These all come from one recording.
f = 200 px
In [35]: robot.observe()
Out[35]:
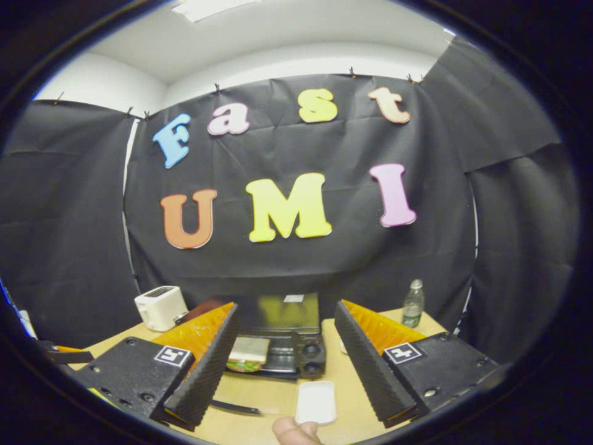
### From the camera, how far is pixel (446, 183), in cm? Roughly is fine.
75 centimeters

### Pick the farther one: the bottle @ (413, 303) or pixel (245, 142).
pixel (245, 142)

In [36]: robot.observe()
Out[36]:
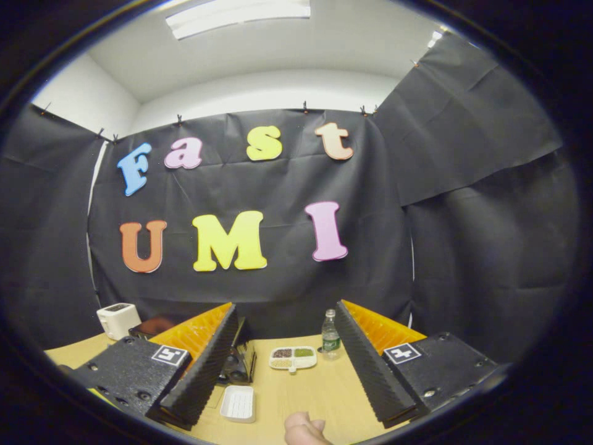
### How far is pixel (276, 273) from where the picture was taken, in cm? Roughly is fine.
89 centimeters

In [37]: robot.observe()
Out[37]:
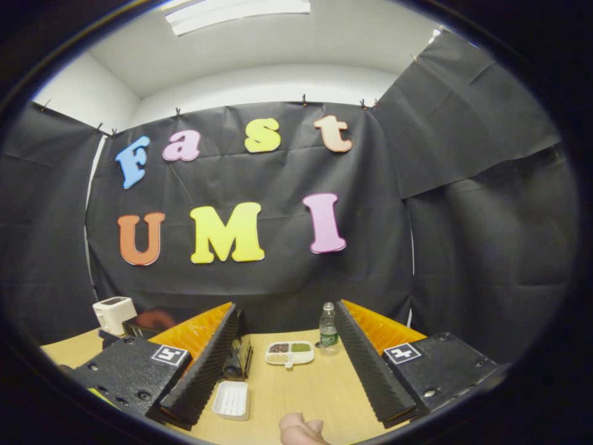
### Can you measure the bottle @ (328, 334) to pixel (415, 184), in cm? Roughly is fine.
82 centimeters

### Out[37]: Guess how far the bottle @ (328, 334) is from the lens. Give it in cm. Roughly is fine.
51 centimeters

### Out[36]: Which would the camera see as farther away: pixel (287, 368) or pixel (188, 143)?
pixel (188, 143)

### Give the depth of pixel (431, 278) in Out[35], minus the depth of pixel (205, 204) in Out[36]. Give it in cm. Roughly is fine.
-18 centimeters

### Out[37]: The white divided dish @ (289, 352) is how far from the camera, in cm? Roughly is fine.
53 centimeters

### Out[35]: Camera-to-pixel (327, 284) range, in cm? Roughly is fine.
80 centimeters

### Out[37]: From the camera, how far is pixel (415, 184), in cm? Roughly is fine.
83 centimeters

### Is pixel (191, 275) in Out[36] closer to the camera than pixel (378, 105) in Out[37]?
yep

